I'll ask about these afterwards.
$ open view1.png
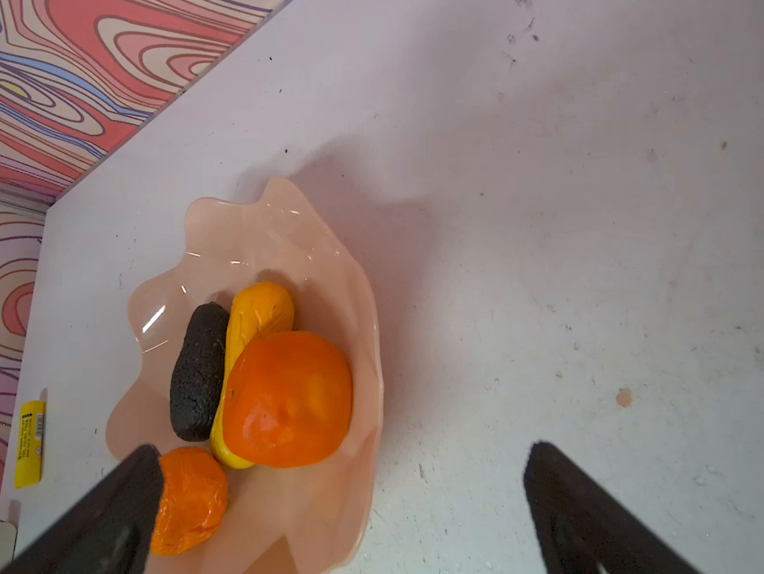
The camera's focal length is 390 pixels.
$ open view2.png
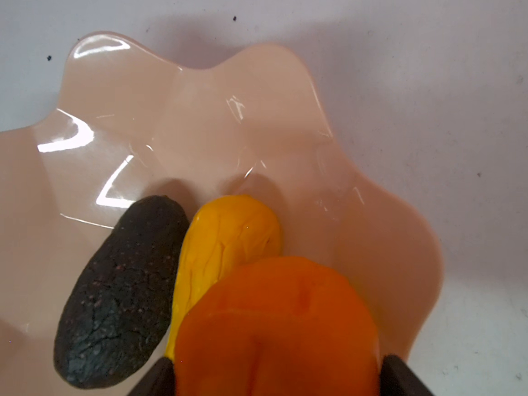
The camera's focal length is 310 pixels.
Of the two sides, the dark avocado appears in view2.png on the left.
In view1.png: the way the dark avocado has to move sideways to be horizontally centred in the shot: right.
